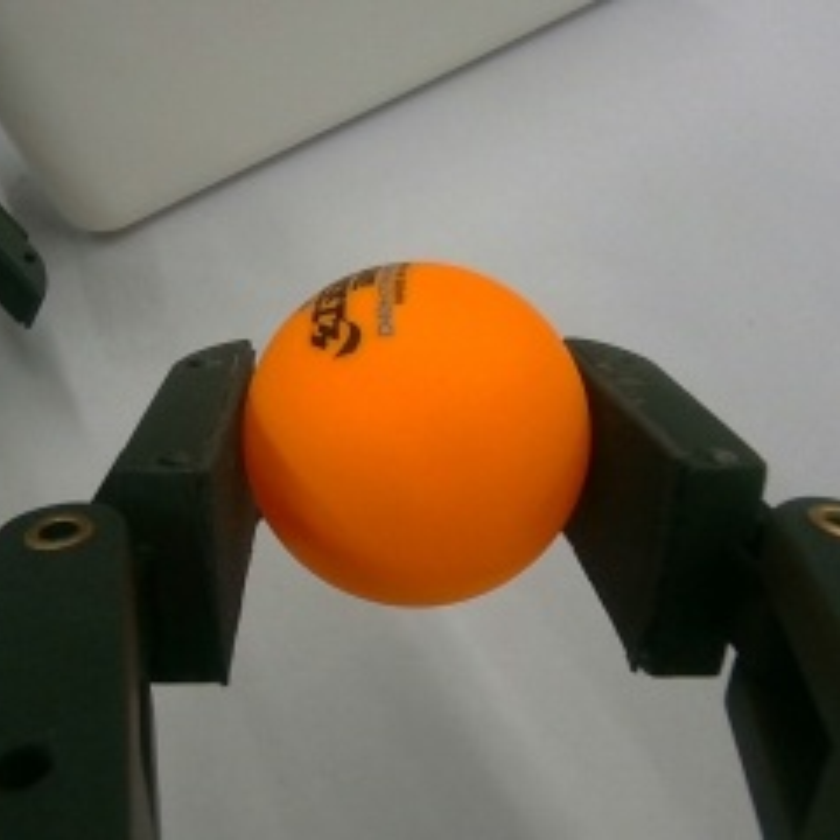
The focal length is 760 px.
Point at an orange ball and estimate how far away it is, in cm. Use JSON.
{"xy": [418, 421], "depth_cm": 8.2}
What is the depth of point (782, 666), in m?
0.071
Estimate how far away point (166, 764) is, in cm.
16.3
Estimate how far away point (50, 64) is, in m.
0.216
